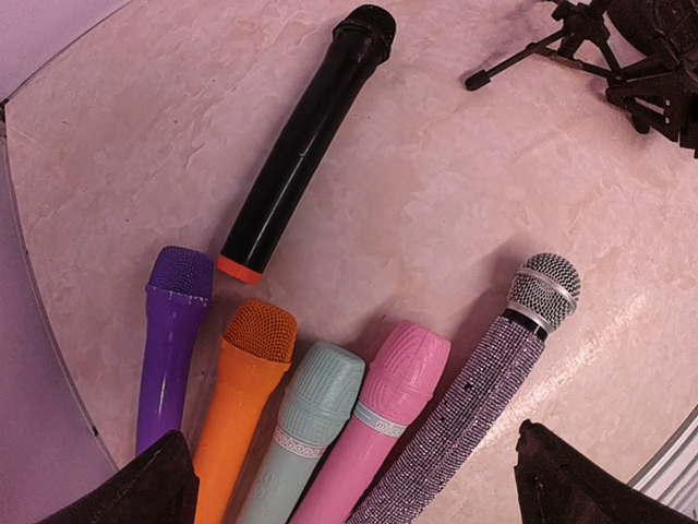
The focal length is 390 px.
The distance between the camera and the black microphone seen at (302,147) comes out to 255 mm.
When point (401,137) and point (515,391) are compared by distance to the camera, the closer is point (515,391).
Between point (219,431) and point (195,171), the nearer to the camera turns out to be point (219,431).
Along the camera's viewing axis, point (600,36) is 244 mm out.
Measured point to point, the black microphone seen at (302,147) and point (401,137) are 84 mm apart.
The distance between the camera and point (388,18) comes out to 269 mm.
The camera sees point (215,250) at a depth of 280 mm.
